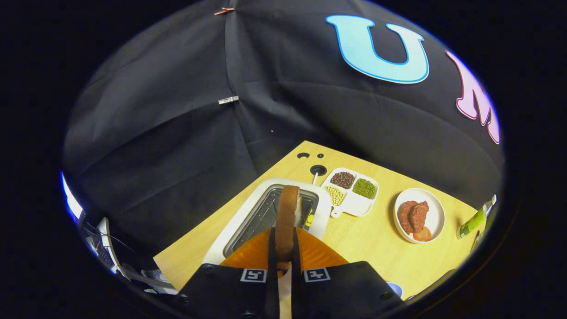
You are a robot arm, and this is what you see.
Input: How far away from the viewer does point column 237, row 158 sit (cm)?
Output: Roughly 82.1 cm.
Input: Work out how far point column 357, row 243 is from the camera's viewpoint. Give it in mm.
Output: Roughly 259 mm.
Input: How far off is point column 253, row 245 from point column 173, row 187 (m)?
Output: Roughly 0.674 m.
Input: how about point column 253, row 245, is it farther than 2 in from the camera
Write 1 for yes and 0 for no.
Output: 1
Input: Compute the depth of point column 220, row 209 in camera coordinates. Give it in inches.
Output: Roughly 14.9 in.
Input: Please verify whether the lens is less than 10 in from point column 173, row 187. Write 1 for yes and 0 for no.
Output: 0
